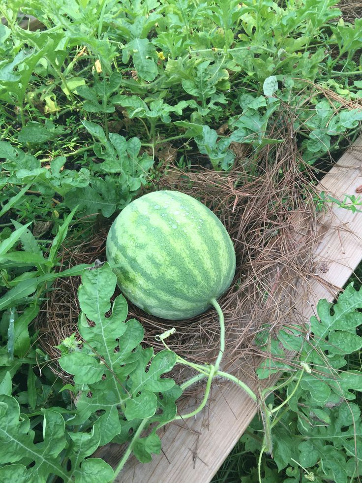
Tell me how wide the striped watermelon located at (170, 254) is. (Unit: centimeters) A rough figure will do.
Looks like 18 cm.
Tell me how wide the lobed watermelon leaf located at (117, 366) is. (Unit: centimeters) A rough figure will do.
Looks like 13 cm.
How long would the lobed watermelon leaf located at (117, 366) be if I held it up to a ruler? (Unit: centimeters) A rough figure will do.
Probably 25 cm.
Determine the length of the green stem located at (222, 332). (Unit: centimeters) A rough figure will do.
Around 10 cm long.
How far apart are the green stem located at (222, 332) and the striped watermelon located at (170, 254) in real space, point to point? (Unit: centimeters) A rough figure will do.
My estimate is 13 cm.
